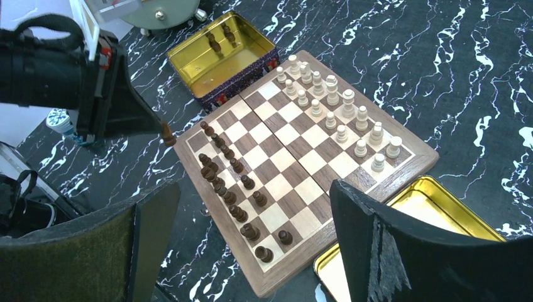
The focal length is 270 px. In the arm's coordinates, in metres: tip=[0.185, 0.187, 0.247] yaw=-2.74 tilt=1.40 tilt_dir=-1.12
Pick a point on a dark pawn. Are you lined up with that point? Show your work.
Dark pawn: pixel (239, 214)
Where the gripper would land if lowered straight down: (309, 252)
Error right in the image ≈ -0.085 m
Error up in the image ≈ 0.050 m
Image right, in the arm's axes = (cos(yaw), sin(yaw)) = (cos(-2.74), sin(-2.74)) = (-0.920, -0.391)
Image up, in the arm's axes = (-sin(yaw), cos(yaw)) = (0.391, -0.920)
Move = error right · image right + error up · image up = -0.085 · (-0.920, -0.391) + 0.050 · (0.391, -0.920) = (0.098, -0.013) m
Goal = tip + move = (0.185, 0.187) + (0.098, -0.013) = (0.283, 0.174) m
Length of the move = √(0.098² + (-0.013)²) = 0.099 m
Lined up (within 0.02 m)? 0.099 ≥ 0.02, so no
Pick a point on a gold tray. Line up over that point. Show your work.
Gold tray: pixel (424, 201)
Where the gripper would land if lowered straight down: (309, 252)
Error right in the image ≈ 0.145 m
Error up in the image ≈ 0.054 m
Image right, in the arm's axes = (cos(yaw), sin(yaw)) = (cos(-2.74), sin(-2.74)) = (-0.920, -0.391)
Image up, in the arm's axes = (-sin(yaw), cos(yaw)) = (0.391, -0.920)
Move = error right · image right + error up · image up = 0.145 · (-0.920, -0.391) + 0.054 · (0.391, -0.920) = (-0.112, -0.106) m
Goal = tip + move = (0.185, 0.187) + (-0.112, -0.106) = (0.073, 0.081) m
Length of the move = √((-0.112)² + (-0.106)²) = 0.154 m
Lined up already (within 0.02 m)? 0.154 ≥ 0.02, so no
